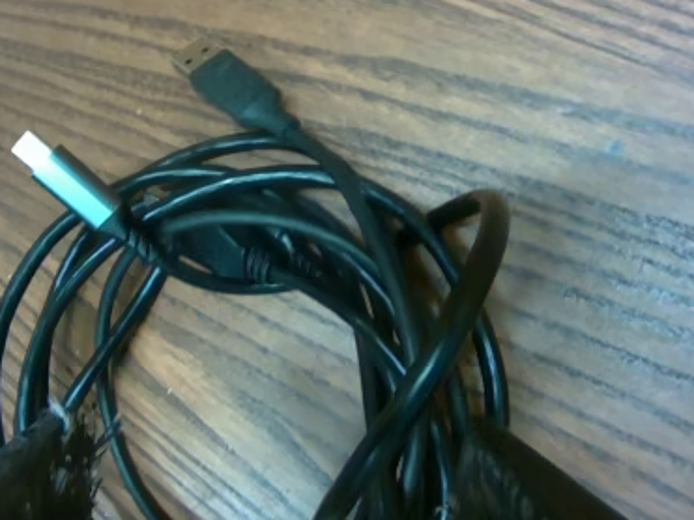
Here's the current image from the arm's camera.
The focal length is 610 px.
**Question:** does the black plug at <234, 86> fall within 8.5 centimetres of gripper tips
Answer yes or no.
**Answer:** No

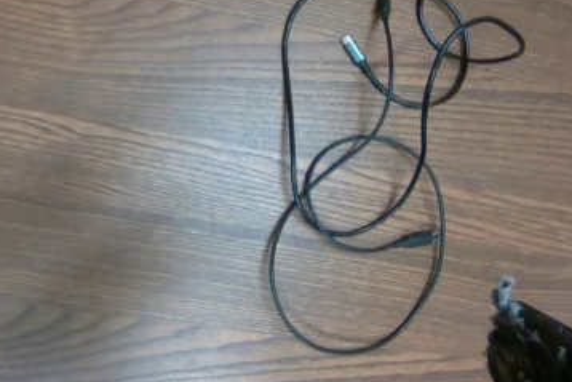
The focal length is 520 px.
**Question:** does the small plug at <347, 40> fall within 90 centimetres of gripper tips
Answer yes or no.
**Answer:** Yes

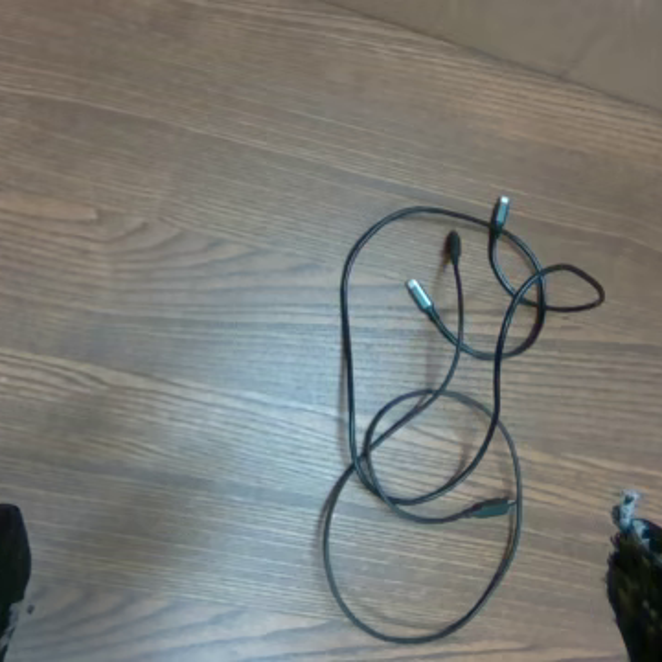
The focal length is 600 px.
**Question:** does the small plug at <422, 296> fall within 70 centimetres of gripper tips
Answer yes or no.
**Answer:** Yes

